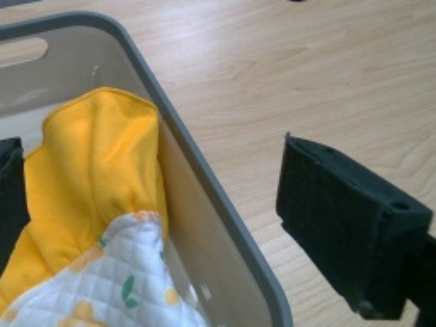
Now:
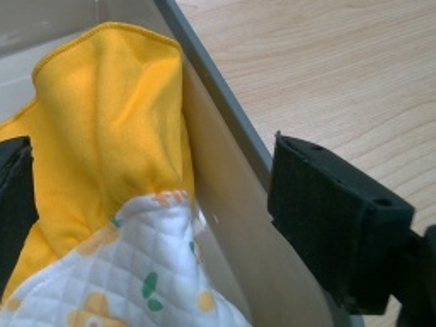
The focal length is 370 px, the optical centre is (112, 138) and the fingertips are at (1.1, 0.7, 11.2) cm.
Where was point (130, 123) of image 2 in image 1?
[117, 160]
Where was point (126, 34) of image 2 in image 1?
[116, 97]
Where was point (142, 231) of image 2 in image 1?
[123, 244]
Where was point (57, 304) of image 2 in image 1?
[48, 314]
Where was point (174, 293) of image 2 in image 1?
[147, 290]
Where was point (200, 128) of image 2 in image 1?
[172, 175]
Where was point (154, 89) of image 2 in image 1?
[136, 137]
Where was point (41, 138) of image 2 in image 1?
[43, 176]
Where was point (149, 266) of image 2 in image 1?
[127, 272]
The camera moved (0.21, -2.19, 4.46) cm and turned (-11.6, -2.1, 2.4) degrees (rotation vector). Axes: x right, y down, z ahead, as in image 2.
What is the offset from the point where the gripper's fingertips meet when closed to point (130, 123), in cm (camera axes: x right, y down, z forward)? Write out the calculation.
In image 1: (117, 160)
Lens distortion: small
Without the rotation = (117, 160) rotated by (11.6, 2.1, -2.4) degrees = (130, 84)
Shift in y = 84 - 123 = -39 px
Pixels from centre = 84 - 138 = -54 px
Depth = (focal length * move down - pixels from centre * move ahead) / shift = (370 * (-2.19) - (-54) * 4.46) / (-39) = (-810.3 - (-240.84)) / (-39) = -569.46 / (-39) = 14.6 cm
Right of the camera = (x - centre x) * depth / focal length = (130 - 112) * 14.6 / 370 = 0.7 cm
Down from the camera = (y - centre y) * depth / focal length = (123 - 138) * 14.6 / 370 = -0.6 cm
Offset = (right, down, depth) - fingertips = (0.7, -0.6, 14.6) - (1.1, 0.7, 11.2) = (-0.4, -1.3, 3.4) cm
Is that point where the fingertips would close? no
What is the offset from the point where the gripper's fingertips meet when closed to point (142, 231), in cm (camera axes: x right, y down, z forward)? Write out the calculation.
In image 1: (123, 244)
Lens distortion: small
Without the rotation = (123, 244) rotated by (11.6, 2.1, -2.4) degrees = (139, 166)
Shift in y = 166 - 231 = -65 px
Pixels from centre = 166 - 138 = 28 px
Depth = (focal length * move down - pixels from centre * move ahead) / shift = (370 * (-2.19) - 28 * 4.46) / (-65) = (-810.3 - 124.88) / (-65) = -935.18 / (-65) = 14.4 cm
Right of the camera = (x - centre x) * depth / focal length = (142 - 112) * 14.4 / 370 = 1.2 cm
Down from the camera = (y - centre y) * depth / focal length = (231 - 138) * 14.4 / 370 = 3.6 cm
Offset = (right, down, depth) - fingertips = (1.2, 3.6, 14.4) - (1.1, 0.7, 11.2) = (0.1, 2.9, 3.2) cm
Is that point where the fingertips would close? no
